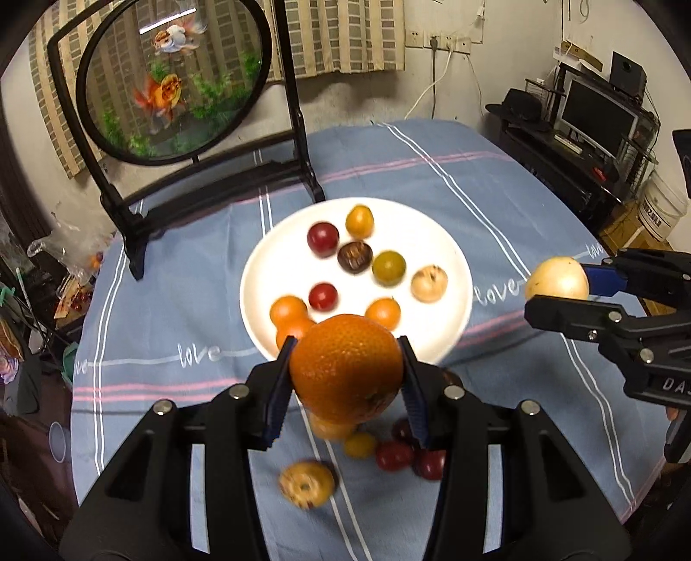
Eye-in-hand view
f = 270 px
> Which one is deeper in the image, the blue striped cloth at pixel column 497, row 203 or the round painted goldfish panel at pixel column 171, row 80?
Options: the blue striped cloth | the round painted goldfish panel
the blue striped cloth
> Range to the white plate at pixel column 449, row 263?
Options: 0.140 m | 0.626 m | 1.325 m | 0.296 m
0.296 m
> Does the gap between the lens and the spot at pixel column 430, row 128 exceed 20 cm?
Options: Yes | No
Yes
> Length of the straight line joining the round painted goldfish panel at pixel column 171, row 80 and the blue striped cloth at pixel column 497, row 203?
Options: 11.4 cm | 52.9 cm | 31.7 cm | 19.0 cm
52.9 cm
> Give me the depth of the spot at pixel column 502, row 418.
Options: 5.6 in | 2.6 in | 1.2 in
2.6 in
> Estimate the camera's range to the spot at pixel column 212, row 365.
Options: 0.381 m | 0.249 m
0.249 m
